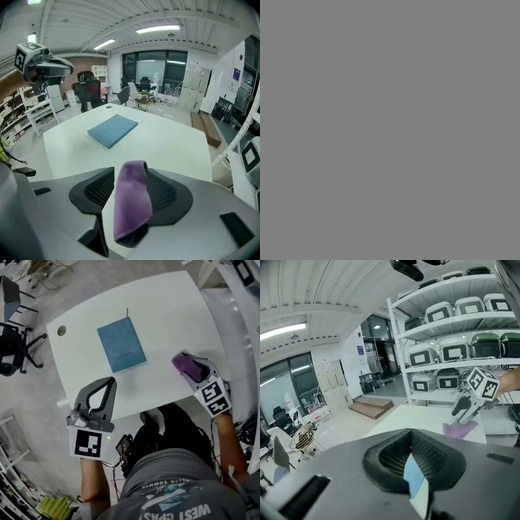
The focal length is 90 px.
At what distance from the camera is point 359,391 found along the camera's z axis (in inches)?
142.04

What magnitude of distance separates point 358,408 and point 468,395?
2.897 meters

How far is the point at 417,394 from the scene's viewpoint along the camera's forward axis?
109.2 centimetres

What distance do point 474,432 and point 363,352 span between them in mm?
4684

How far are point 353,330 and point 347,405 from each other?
2682 millimetres

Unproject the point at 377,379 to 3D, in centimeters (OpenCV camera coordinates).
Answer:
(-70.8, -57.4, 479.7)

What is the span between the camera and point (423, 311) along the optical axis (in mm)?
938

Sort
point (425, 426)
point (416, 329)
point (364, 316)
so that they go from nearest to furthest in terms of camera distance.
point (425, 426)
point (416, 329)
point (364, 316)

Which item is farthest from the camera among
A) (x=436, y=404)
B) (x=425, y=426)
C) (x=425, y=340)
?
(x=436, y=404)

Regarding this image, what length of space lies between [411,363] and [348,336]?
325.2cm

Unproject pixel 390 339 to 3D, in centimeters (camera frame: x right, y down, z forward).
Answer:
(-10.0, -359.6, 572.3)

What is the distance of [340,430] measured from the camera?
199.4 centimetres

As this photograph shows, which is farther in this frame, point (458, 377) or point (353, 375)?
point (353, 375)

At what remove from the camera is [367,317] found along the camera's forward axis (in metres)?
1.955

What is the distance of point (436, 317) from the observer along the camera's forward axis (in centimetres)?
62.5

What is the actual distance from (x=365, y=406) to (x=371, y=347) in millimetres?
3617

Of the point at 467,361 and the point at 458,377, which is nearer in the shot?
the point at 467,361

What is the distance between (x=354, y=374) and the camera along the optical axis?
349.7 centimetres

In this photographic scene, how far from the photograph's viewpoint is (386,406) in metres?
2.277

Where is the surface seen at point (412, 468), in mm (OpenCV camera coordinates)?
(64, 271, 230)

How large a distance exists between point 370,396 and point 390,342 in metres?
4.481

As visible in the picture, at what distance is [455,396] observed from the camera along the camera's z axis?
755 mm

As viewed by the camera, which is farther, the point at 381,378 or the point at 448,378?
the point at 381,378
